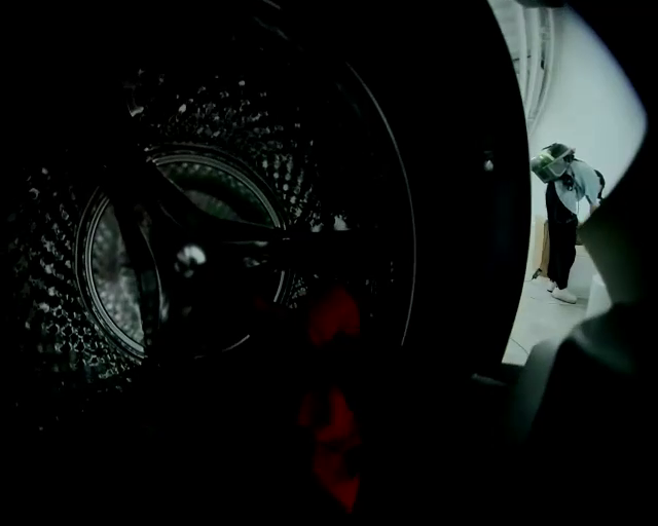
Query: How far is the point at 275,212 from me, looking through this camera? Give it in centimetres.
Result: 40.6
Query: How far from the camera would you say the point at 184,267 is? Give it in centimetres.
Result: 28.9
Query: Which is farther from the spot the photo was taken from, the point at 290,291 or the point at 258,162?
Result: point at 290,291
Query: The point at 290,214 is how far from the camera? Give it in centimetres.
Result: 38.8
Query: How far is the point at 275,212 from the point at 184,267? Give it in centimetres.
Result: 26.9
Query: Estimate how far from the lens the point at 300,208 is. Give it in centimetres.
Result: 33.8
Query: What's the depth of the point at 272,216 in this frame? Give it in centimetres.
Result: 41.0
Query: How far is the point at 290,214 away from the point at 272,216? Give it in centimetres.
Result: 5.9
